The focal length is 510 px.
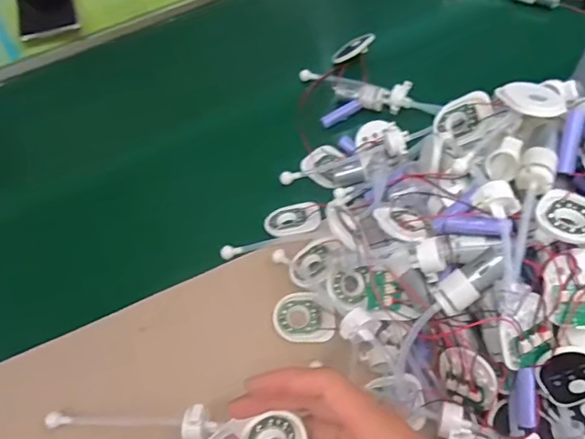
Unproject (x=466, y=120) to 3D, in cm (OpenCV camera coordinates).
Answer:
(16.8, -9.6, 49.1)

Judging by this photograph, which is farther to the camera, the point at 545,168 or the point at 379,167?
the point at 379,167

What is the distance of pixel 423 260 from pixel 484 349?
94 mm

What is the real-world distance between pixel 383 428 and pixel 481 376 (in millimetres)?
145

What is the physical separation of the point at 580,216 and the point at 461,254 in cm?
9.1

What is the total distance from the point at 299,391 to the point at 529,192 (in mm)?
233

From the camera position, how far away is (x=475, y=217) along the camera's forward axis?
1.269ft

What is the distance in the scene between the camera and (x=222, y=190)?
0.94 metres

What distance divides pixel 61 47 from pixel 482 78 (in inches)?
25.04

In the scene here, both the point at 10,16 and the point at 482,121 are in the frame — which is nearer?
the point at 482,121

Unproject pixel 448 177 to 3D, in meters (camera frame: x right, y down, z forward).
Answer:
(0.135, -0.036, 0.438)

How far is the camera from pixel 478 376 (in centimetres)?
39.1

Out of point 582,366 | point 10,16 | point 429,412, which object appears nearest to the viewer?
point 582,366

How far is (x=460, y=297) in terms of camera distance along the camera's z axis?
1.218 ft

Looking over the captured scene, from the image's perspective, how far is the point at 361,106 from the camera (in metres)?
0.63

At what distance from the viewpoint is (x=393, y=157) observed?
0.55 metres

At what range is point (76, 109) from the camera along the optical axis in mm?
779

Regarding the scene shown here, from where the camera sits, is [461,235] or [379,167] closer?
[461,235]

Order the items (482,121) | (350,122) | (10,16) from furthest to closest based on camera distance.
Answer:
(10,16) > (350,122) > (482,121)

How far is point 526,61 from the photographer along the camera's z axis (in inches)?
31.11

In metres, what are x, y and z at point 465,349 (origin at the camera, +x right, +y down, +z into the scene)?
(0.136, 0.102, 0.391)

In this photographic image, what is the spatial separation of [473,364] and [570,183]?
16.5 centimetres

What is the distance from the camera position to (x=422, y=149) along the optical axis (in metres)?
0.52
